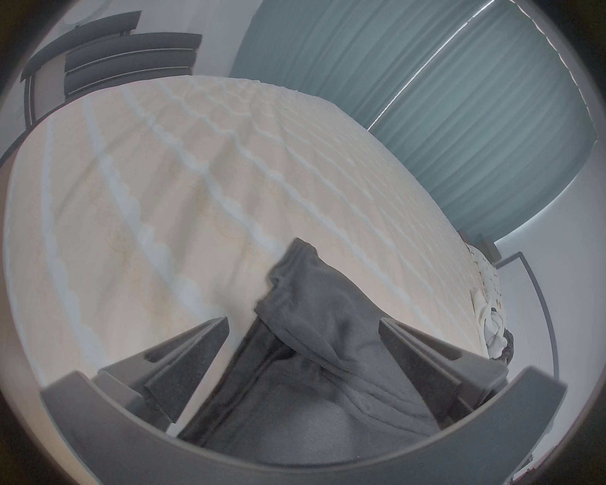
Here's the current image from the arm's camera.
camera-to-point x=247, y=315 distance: 10.7 centimetres
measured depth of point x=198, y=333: 6.5 centimetres
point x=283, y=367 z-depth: 9.2 centimetres
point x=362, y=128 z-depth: 81.0 centimetres
